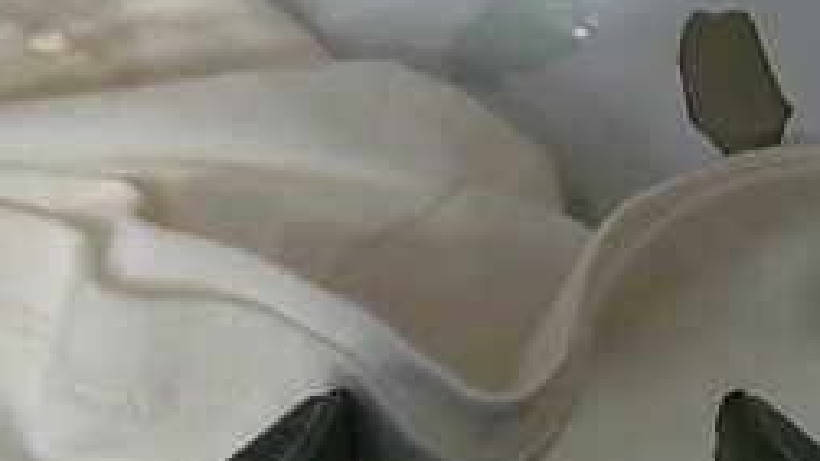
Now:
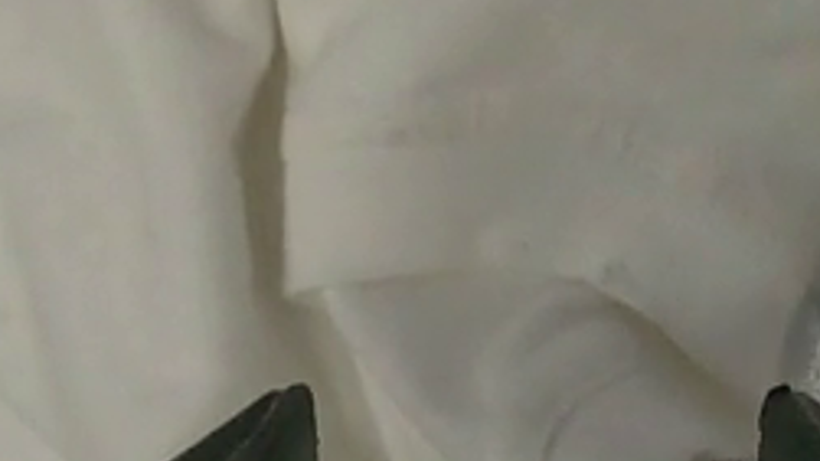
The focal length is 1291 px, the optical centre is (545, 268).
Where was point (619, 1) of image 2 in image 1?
out of view
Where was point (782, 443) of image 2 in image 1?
on the gripper
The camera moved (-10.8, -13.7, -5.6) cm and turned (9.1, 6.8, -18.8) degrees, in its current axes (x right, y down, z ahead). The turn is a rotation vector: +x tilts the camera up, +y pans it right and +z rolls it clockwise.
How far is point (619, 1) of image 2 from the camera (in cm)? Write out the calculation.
In image 1: out of view, so can't triangulate
Depth ≈ 19.9 cm
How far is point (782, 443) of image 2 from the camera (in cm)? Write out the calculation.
In image 1: it moves with the camera, so can't triangulate
Depth ≈ 13.7 cm
